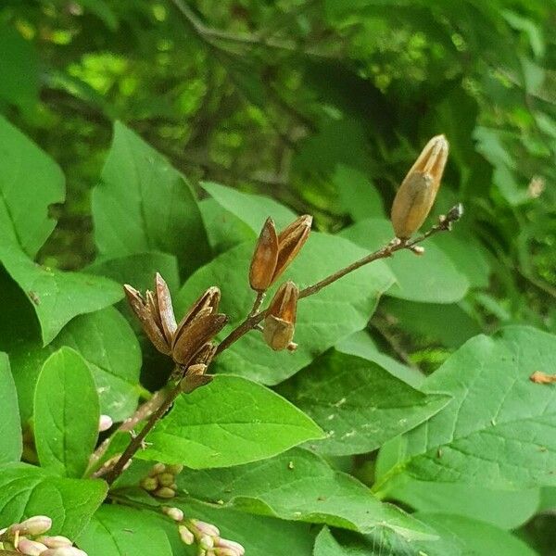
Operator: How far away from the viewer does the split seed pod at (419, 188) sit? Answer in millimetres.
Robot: Somewhere near 158 millimetres.
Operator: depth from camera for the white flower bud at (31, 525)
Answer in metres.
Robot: It's roughly 0.142 metres from the lens.
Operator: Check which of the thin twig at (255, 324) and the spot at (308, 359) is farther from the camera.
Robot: The more distant is the spot at (308, 359).
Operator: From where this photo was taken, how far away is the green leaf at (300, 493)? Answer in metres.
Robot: Estimated at 0.168 metres.
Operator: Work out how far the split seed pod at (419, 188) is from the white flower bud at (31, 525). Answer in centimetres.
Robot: Just about 6.8 centimetres.
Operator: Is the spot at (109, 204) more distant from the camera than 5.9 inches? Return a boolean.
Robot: true
